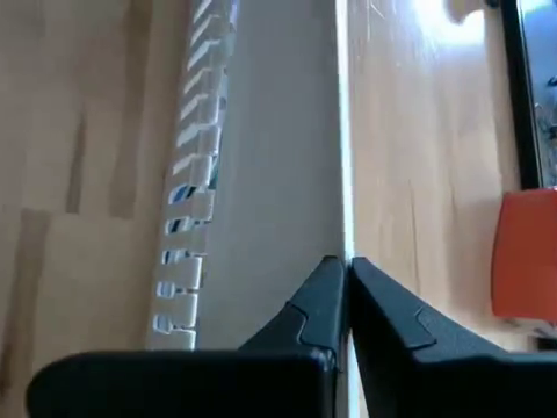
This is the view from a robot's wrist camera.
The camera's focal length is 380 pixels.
In camera coordinates, pixel <27, 344> has a depth of 15.2 cm.
The segment joining pixel <334, 42> and pixel <505, 207> has a length of 36.2 cm.
The distance from the camera to pixel <1, 366> is 14.7 cm.
As the crow flies, pixel <373, 259> to pixel <440, 329> is 21.2 cm.
